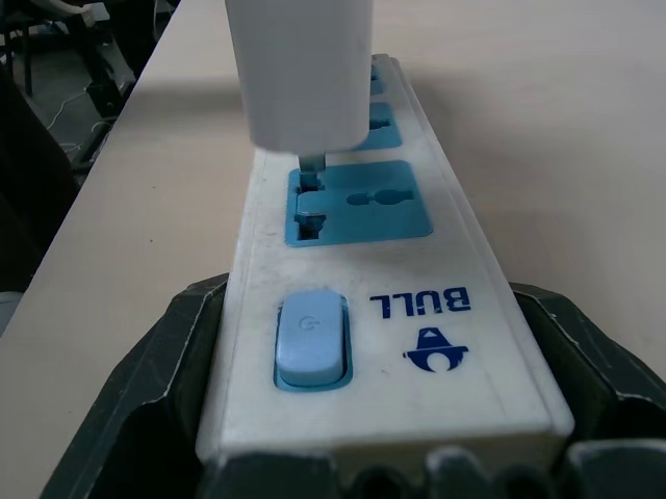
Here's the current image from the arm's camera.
<question>What's the depth to the power strip?
A. 0.080 m
B. 0.175 m</question>
<answer>A</answer>
<question>Before I do anything, I need to know how wide the blue rocker switch is.</question>
<answer>0.011 m.</answer>
<question>Estimate, in the real 3D scene, the distance from the white charger to the blue rocker switch.
A. 0.020 m
B. 0.009 m
C. 0.004 m
D. 0.043 m</question>
<answer>D</answer>
